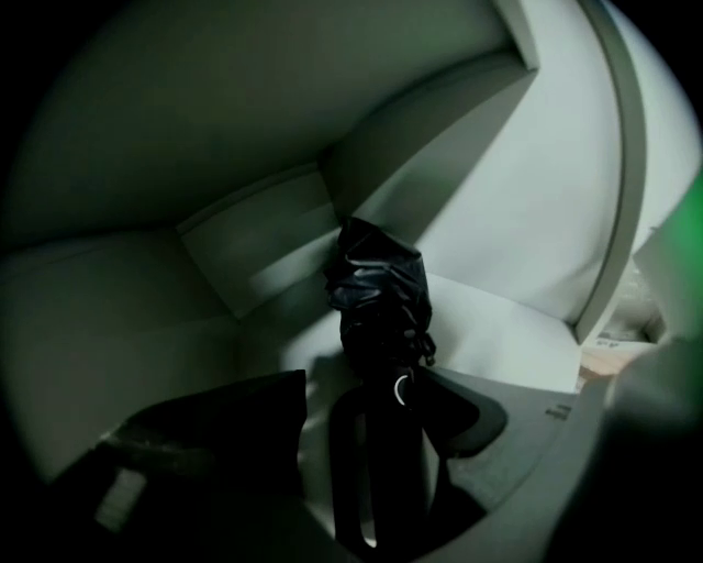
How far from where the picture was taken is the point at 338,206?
291 mm

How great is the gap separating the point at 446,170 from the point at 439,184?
1.5 cm

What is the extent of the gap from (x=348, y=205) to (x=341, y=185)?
0.036 meters

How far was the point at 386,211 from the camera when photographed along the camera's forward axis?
214 mm

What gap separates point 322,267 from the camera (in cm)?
33.1

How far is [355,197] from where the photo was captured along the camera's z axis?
0.795 feet

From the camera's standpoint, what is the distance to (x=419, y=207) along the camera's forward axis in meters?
0.174

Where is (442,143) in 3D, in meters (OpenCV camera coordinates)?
(0.078, -0.124, 0.111)

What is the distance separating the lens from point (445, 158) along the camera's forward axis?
0.393 ft

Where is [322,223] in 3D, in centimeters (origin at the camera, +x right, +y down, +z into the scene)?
(-6.2, -11.7, 31.3)

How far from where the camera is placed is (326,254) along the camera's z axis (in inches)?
13.03

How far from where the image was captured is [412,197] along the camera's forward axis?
0.566 feet

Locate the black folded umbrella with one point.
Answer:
(379,291)

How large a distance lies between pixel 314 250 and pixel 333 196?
0.361 ft
